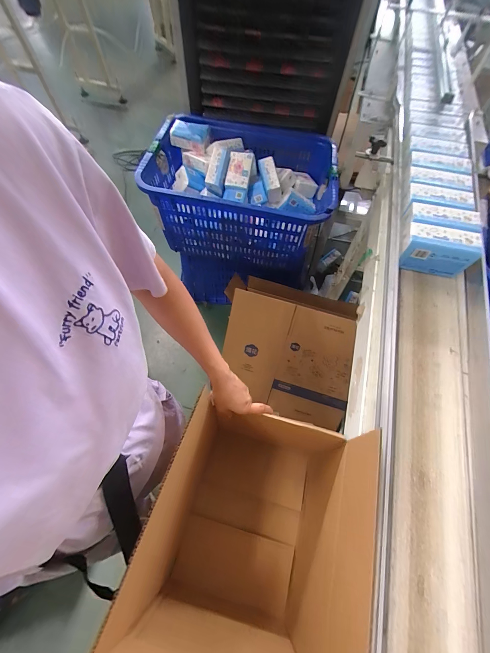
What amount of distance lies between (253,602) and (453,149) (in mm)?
1108

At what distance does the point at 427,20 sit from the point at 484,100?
1.897 ft

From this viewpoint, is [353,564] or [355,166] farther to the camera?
[355,166]

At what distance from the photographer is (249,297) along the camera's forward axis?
1085 mm

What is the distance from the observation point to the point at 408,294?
0.59m

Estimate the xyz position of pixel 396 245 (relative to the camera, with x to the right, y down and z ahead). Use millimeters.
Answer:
(322, -171, 587)

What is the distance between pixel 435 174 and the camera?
24.14 inches

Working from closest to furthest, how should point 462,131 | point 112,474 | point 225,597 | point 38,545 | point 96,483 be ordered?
1. point 38,545
2. point 96,483
3. point 112,474
4. point 225,597
5. point 462,131

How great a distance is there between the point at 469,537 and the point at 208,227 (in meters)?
1.08

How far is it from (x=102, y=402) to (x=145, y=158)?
1.08 m

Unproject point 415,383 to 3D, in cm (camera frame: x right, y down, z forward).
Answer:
(31.9, 10.6, 51.6)

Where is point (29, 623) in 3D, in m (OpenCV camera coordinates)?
(-0.716, 0.986, 0.918)

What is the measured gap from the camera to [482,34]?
3.890 feet

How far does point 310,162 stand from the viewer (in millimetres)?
1104

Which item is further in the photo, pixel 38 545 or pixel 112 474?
pixel 112 474

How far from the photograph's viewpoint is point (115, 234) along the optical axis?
286mm

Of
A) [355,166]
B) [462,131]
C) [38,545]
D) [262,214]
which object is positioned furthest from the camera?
[355,166]

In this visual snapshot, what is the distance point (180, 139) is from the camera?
1060 mm

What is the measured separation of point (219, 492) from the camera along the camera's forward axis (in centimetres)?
70.0

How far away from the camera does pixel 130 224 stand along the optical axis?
270 mm

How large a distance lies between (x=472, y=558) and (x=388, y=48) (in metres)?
1.42

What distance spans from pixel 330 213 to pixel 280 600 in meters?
1.02

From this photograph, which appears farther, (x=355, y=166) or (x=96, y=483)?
(x=355, y=166)
